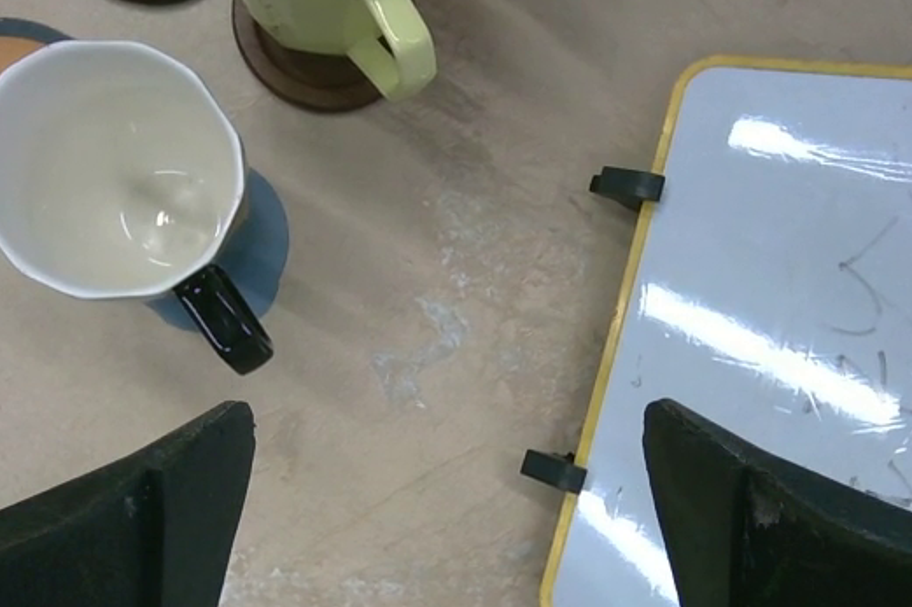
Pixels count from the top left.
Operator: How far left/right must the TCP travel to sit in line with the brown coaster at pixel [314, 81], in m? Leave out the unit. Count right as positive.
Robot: -0.066
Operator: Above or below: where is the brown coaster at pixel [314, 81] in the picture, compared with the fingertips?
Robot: above
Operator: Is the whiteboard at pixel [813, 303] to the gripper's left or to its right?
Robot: right
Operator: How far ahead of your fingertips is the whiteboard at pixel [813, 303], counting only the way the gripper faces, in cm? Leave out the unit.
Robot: 12.6
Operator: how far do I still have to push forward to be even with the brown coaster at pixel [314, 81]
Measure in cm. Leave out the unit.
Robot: 22.7
